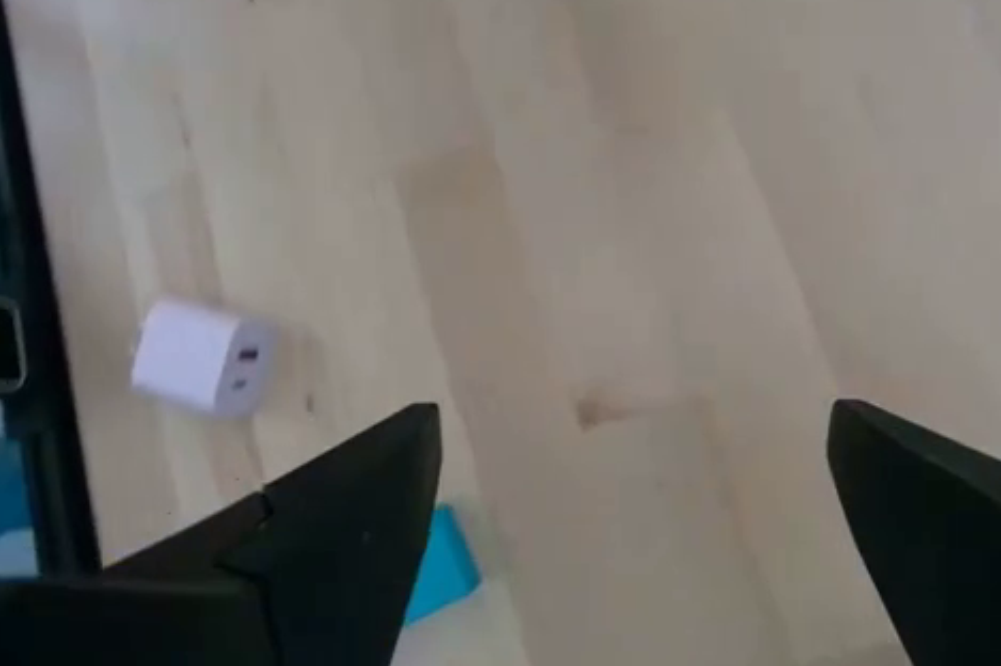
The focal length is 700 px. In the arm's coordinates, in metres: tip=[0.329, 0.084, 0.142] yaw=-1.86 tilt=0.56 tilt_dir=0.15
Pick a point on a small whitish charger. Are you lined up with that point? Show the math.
Small whitish charger: at (203, 357)
Going straight down, the gripper lands at: (716, 425)
Error right in the picture ≈ -0.202 m
Error up in the picture ≈ 0.027 m
Picture right, in the arm's axes = (cos(yaw), sin(yaw)) = (cos(-1.86), sin(-1.86)) = (-0.285, -0.958)
Picture up, in the arm's axes = (-sin(yaw), cos(yaw)) = (0.958, -0.285)
Move = error right × picture right + error up × picture up = -0.202 × (-0.285, -0.958) + 0.027 × (0.958, -0.285) = (0.083, 0.186) m
Target = tip + move = (0.329, 0.084) + (0.083, 0.186) = (0.412, 0.270) m
Distance to move = √(0.083² + 0.186²) = 0.204 m
Lined up (within 0.02 m)? 0.204 ≥ 0.02, so no
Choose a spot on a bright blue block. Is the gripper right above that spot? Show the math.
Bright blue block: at (449, 577)
Going straight down, the gripper lands at: (716, 425)
Error right in the picture ≈ -0.099 m
Error up in the picture ≈ -0.057 m
Picture right, in the arm's axes = (cos(yaw), sin(yaw)) = (cos(-1.86), sin(-1.86)) = (-0.285, -0.958)
Picture up, in the arm's axes = (-sin(yaw), cos(yaw)) = (0.958, -0.285)
Move = error right × picture right + error up × picture up = -0.099 × (-0.285, -0.958) + (-0.057) × (0.958, -0.285) = (-0.026, 0.111) m
Target = tip + move = (0.329, 0.084) + (-0.026, 0.111) = (0.303, 0.195) m
Distance to move = √((-0.026)² + 0.111²) = 0.114 m
Lined up (within 0.02 m)? 0.114 ≥ 0.02, so no
